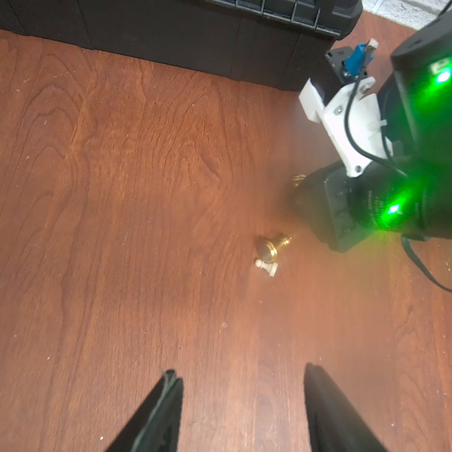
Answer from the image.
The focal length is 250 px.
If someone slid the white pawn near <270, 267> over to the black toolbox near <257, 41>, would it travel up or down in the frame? Up.
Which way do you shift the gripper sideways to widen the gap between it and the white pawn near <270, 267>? Left.
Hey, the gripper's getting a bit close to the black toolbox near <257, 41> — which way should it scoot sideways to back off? Left.
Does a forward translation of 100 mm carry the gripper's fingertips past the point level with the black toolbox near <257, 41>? No.
